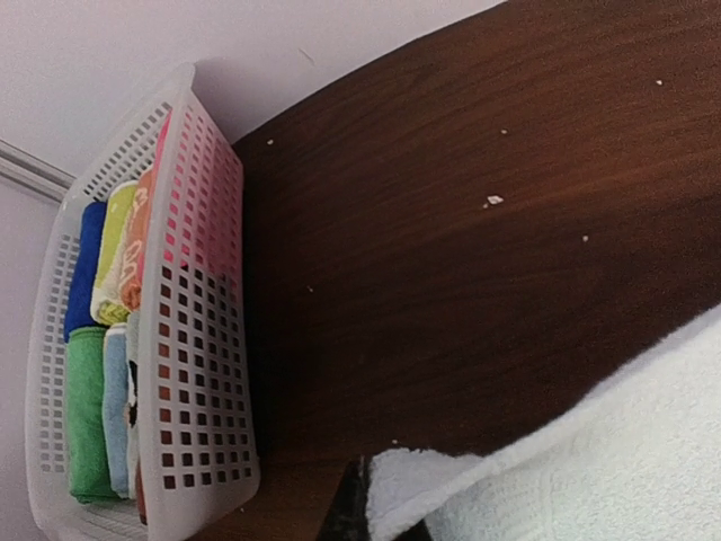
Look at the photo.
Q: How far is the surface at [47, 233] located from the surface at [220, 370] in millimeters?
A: 330
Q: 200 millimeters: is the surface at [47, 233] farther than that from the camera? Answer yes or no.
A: Yes
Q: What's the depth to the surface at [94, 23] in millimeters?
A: 196
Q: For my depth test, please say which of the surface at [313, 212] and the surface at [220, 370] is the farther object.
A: surface at [313, 212]
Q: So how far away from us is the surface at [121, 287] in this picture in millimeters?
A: 251
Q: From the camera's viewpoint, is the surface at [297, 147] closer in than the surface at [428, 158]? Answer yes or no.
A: No
